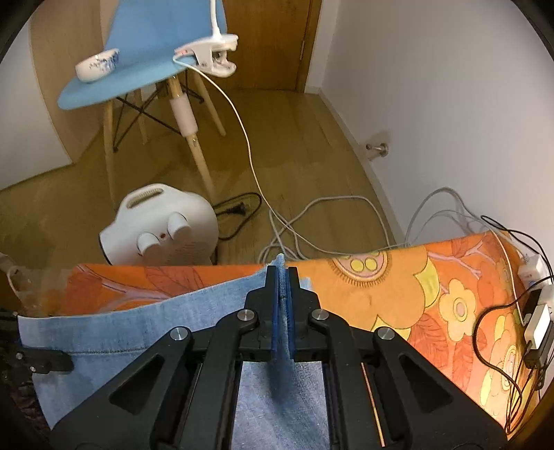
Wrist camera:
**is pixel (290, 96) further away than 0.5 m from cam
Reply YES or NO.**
YES

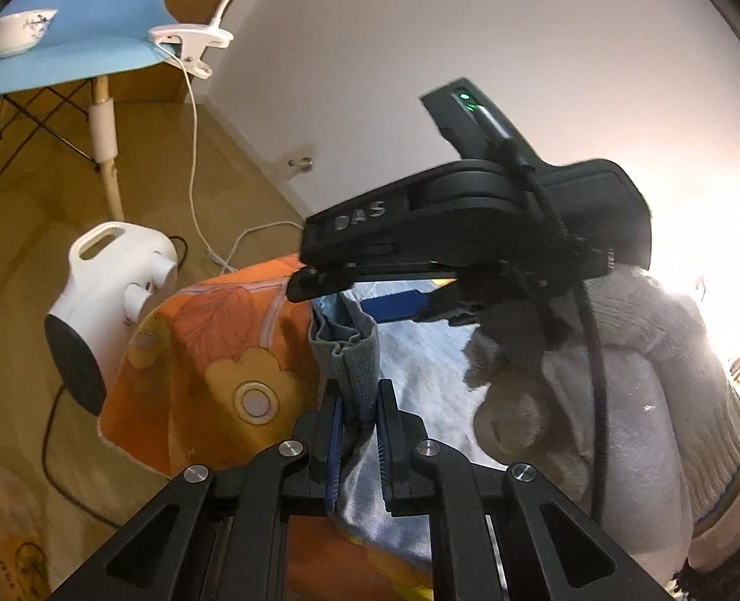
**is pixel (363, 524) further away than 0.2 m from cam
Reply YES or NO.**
NO

